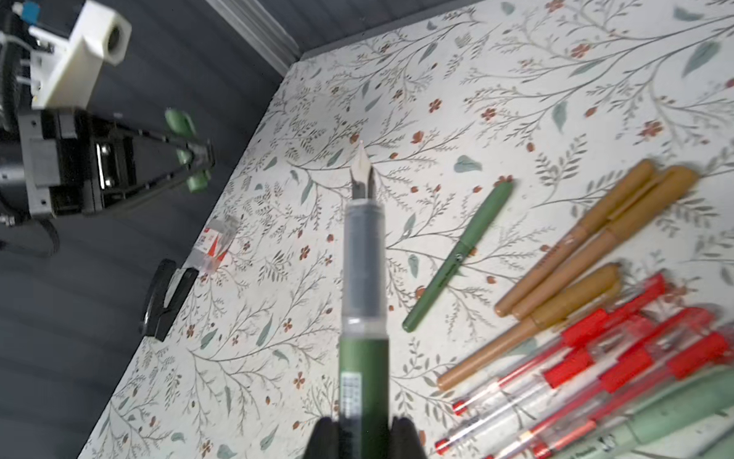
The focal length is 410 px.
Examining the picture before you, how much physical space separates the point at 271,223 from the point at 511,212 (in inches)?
12.96

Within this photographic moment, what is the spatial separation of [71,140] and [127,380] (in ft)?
1.50

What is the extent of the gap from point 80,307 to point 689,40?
75.9cm

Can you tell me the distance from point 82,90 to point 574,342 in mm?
359

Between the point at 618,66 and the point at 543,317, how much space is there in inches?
8.00

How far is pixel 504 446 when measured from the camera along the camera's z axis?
25.7 centimetres

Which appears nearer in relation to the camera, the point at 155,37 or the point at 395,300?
the point at 395,300

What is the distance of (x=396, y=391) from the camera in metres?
0.33

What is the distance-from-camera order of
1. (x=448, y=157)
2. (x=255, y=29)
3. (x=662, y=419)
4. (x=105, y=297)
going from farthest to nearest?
(x=255, y=29), (x=105, y=297), (x=448, y=157), (x=662, y=419)

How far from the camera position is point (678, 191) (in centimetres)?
25.1

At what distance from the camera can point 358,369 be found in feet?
0.27

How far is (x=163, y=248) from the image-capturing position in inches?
26.54

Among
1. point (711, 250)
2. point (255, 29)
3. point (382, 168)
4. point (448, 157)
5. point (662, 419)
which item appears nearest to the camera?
point (662, 419)

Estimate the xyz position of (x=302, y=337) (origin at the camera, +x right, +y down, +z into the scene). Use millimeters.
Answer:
(-64, 99, 419)

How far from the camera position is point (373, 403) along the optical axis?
3.22 inches

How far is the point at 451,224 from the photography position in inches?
14.34

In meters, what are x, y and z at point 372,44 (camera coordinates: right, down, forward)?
(0.007, -0.256, 0.600)

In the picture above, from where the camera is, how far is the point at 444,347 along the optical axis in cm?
31.7

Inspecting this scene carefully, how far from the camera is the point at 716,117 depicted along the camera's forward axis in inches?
10.35

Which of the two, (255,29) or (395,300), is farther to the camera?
(255,29)

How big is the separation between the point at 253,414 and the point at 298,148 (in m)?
0.34

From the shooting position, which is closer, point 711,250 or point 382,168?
point 711,250

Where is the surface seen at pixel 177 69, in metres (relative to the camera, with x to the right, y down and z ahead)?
(-0.317, -0.250, 0.682)
